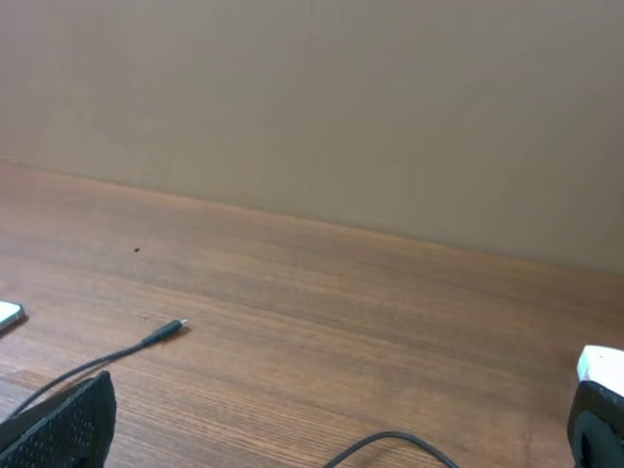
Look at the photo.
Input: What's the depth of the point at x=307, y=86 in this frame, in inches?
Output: 23.4
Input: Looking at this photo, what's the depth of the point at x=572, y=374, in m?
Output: 0.389
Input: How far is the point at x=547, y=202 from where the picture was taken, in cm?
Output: 55.7
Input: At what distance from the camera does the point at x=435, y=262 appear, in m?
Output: 0.564
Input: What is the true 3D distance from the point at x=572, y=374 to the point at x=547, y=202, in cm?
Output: 24.0
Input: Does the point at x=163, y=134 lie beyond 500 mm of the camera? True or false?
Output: True.
